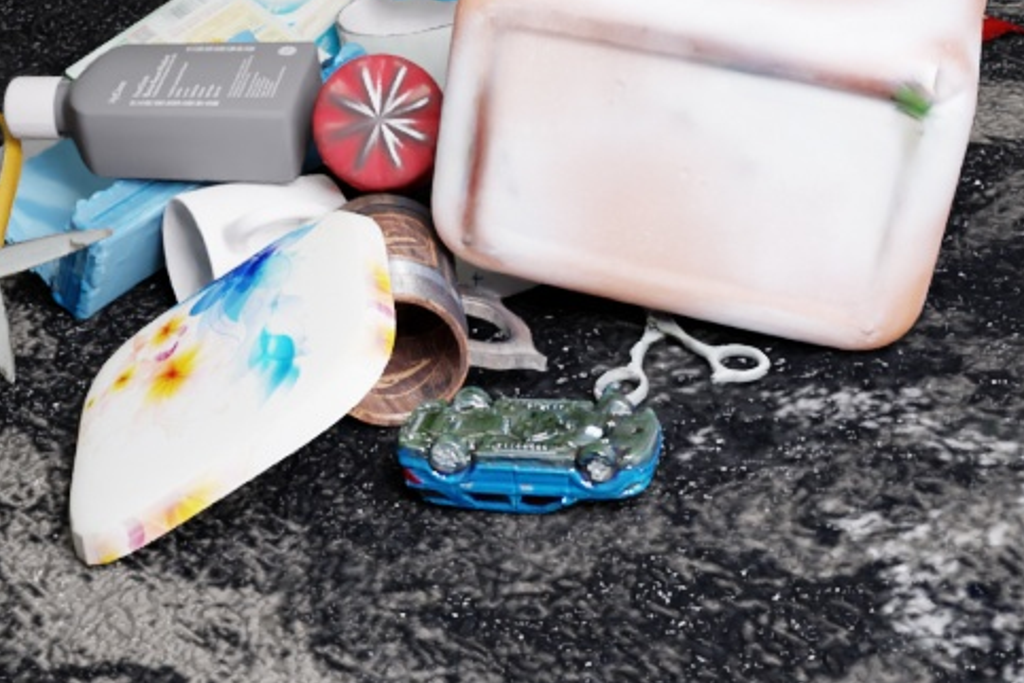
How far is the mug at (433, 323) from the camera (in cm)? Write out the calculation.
Edges: (396, 194), (396, 426)
Real span parallel to the image plane ≈ 11.9 cm
Span in the image = 426 - 194 = 232 px
Focal length ≈ 1950 px
Distance = focal length · real span / span in the image = 1950 · 11.9 / 232 = 100.0 cm
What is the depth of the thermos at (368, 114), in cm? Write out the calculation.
Edges: (376, 53), (376, 192)
Real span parallel to the image plane ≈ 8.1 cm
Span in the image = 192 - 53 = 139 px
Distance = focal length · real span / span in the image = 1950 · 8.1 / 139 = 113.6 cm
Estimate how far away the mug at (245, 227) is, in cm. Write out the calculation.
Edges: (168, 281), (334, 183)
Real span parallel to the image plane ≈ 10.6 cm
Span in the image = √((334 - 168)² + (281 - 183)²) = 193 px
Distance = focal length · real span / span in the image = 1950 · 10.6 / 193 = 107.1 cm
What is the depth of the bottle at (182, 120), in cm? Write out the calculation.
Edges: (3, 113), (311, 113)
Real span parallel to the image plane ≈ 17.4 cm
Span in the image = 311 - 3 = 308 px
Distance = focal length · real span / span in the image = 1950 · 17.4 / 308 = 110.2 cm
